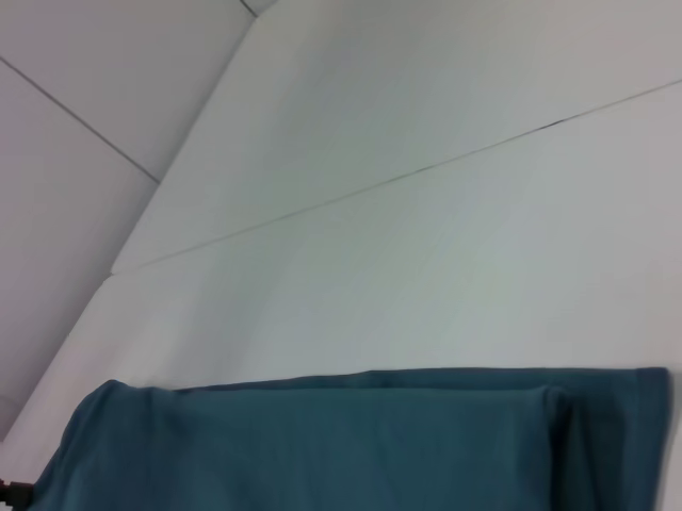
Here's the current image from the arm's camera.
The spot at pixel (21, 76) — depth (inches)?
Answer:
36.5 inches.
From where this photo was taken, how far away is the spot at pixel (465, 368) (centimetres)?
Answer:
36.3 centimetres.
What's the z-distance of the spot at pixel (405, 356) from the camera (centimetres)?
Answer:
41.1 centimetres.
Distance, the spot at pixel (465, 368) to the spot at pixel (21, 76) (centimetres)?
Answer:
83.6 centimetres.
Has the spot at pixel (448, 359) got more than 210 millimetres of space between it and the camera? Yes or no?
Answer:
Yes.
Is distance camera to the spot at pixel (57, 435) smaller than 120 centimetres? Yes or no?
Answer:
Yes.
